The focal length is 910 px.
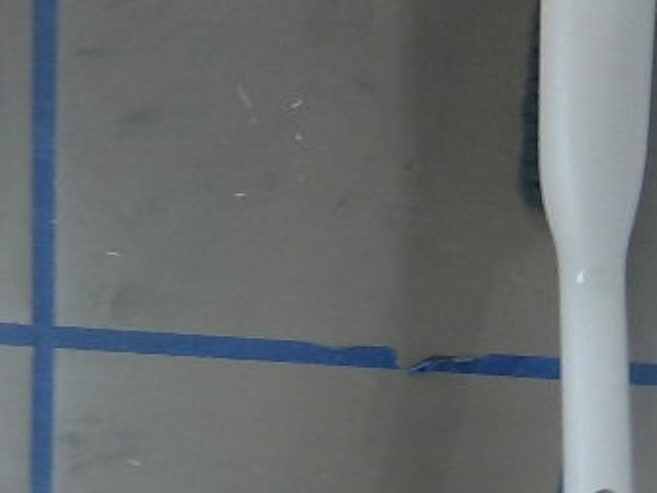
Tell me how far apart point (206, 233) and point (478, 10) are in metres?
0.142

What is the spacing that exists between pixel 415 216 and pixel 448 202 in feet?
0.049

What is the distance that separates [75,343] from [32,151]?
0.083 m

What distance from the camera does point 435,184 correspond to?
0.381 metres

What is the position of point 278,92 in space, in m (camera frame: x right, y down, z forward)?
(-0.020, -0.062, 0.373)

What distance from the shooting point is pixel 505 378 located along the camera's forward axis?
0.396 metres

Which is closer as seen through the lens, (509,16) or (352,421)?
(509,16)

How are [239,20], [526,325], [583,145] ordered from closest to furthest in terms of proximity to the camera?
[583,145]
[239,20]
[526,325]

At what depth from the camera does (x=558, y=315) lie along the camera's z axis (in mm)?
391

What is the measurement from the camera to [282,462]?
0.401m

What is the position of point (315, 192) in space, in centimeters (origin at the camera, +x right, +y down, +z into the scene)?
(-0.5, -2.2, 38.0)

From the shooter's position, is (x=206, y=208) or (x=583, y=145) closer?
(x=583, y=145)

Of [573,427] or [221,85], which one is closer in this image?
[573,427]

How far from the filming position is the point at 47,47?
0.368 m

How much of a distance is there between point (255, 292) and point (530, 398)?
5.12 inches

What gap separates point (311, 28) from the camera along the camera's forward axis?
1.210 ft

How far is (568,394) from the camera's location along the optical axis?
333 mm

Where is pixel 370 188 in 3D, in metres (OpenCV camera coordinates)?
(0.017, -0.024, 0.381)

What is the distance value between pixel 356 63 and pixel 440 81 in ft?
0.114

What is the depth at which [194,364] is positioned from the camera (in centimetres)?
39.2

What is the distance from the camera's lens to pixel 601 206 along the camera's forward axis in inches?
12.99

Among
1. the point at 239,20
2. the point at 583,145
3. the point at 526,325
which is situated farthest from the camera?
the point at 526,325

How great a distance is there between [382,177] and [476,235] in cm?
4.7
